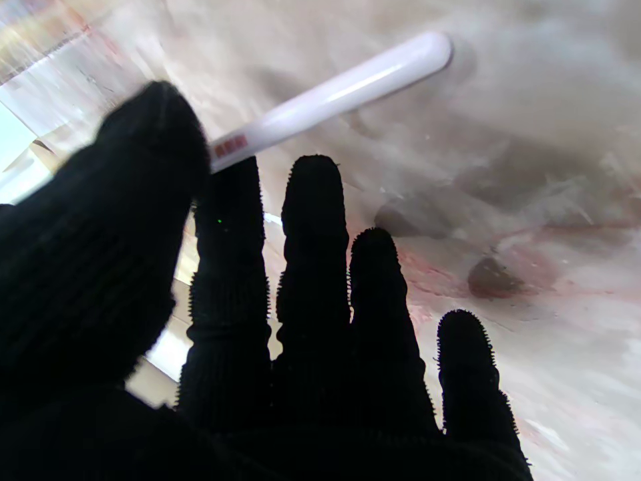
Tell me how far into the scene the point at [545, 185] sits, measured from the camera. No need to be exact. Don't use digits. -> Nine centimetres
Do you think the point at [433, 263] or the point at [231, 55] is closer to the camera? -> The point at [231, 55]
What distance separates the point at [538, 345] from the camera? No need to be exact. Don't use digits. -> Fifteen centimetres
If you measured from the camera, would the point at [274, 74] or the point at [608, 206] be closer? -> The point at [608, 206]
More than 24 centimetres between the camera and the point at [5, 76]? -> Yes
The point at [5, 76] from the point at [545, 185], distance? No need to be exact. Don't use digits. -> Fifty-seven centimetres
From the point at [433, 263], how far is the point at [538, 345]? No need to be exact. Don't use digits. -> Five centimetres
